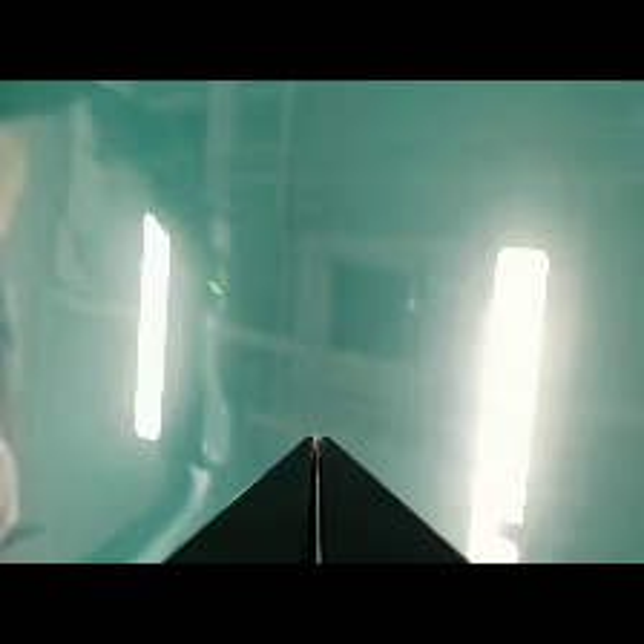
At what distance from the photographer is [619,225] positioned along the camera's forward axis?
28.6cm

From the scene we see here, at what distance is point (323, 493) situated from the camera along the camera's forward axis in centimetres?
14.2

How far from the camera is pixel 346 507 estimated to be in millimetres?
127

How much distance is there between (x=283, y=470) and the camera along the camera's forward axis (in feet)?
0.47
